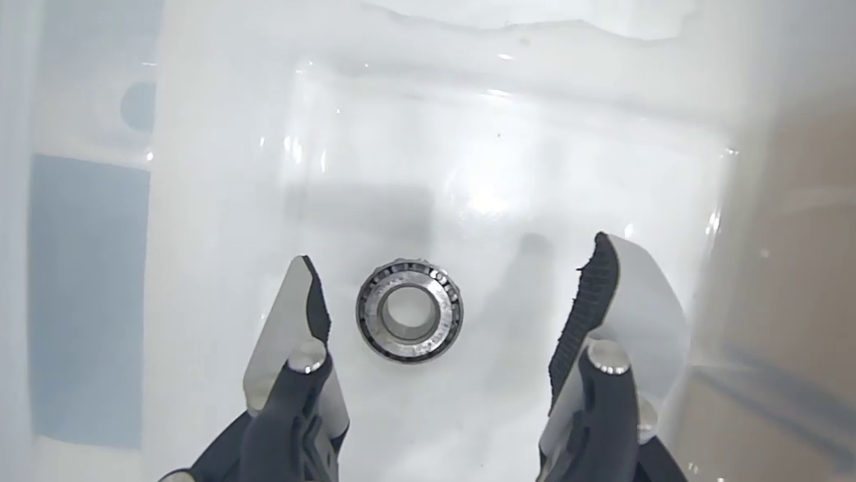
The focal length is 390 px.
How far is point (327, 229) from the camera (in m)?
0.149
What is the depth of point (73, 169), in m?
0.146
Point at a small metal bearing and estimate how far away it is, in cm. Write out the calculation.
Position in the image: (408, 308)
Edge pixels: (357, 311), (461, 311)
Size in the image = 461 - 357 = 104 px
True size ≈ 3.6 cm
Depth = focal length · true size / size in the image = 390 · 3.6 / 104 = 13.5 cm
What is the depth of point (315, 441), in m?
0.075
